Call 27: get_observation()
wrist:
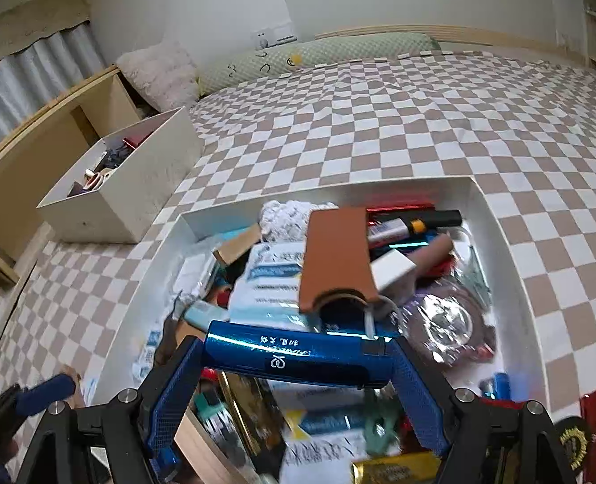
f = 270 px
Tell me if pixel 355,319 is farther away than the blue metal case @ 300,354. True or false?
true
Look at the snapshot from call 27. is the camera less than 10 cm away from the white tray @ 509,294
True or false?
false
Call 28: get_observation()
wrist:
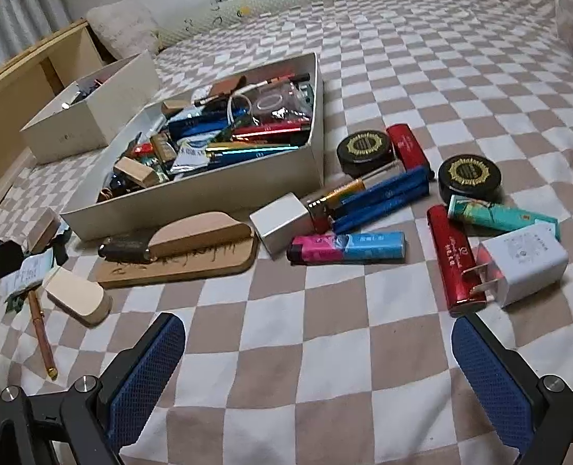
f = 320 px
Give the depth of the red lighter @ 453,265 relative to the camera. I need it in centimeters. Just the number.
16.4
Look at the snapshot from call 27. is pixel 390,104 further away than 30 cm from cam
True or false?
true
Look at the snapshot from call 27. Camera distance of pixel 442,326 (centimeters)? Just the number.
13.8
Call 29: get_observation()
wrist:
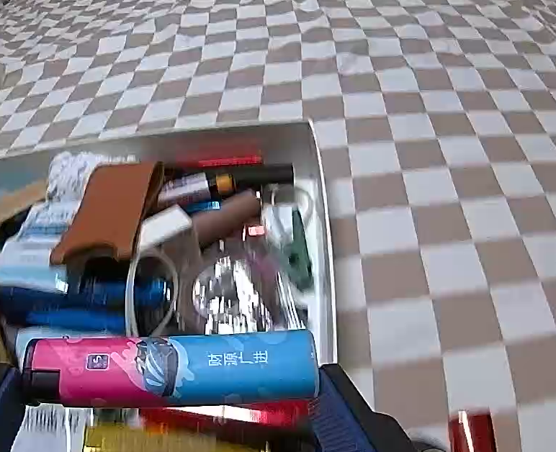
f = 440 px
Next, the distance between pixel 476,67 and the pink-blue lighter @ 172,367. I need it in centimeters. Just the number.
46.2
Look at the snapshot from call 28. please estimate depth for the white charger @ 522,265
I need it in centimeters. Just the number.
12.9
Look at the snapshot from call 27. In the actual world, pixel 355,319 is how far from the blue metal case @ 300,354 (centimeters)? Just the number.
6.5
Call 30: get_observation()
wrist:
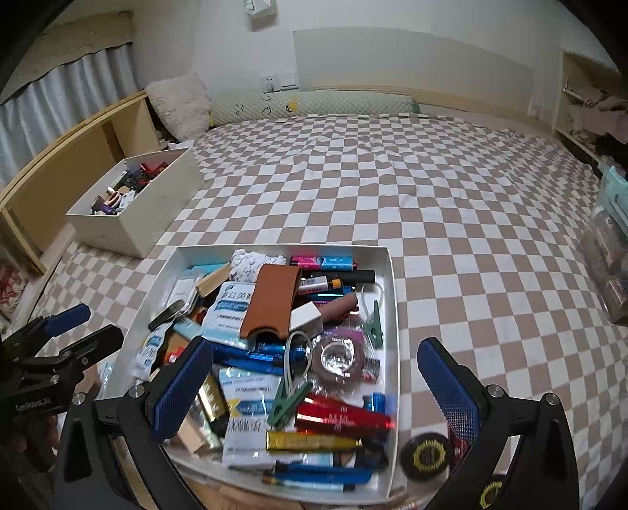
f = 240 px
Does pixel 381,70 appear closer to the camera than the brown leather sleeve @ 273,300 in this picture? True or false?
false
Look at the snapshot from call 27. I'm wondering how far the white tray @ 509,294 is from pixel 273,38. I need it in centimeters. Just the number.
113.3
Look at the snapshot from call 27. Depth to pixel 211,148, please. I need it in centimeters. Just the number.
53.4
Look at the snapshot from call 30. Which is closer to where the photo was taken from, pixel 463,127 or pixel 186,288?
pixel 186,288
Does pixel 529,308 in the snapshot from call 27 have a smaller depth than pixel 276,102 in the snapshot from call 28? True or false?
true
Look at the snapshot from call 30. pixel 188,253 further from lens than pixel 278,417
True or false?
true
